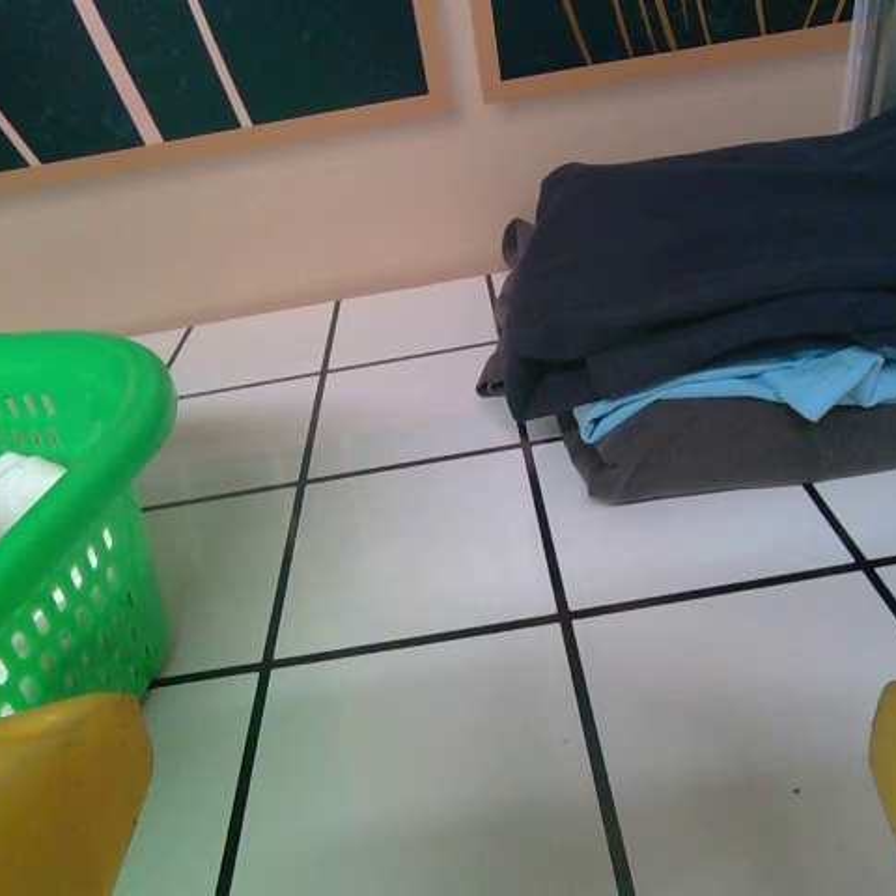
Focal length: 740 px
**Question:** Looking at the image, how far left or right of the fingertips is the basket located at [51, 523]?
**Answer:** Close to 9.7 centimetres to the left.

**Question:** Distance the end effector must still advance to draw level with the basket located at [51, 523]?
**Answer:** 6.7 centimetres more.

